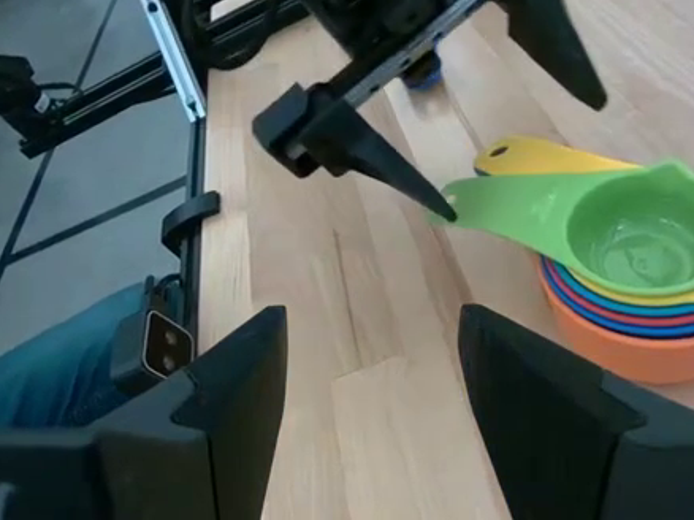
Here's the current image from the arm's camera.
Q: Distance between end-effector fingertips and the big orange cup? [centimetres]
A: 16 cm
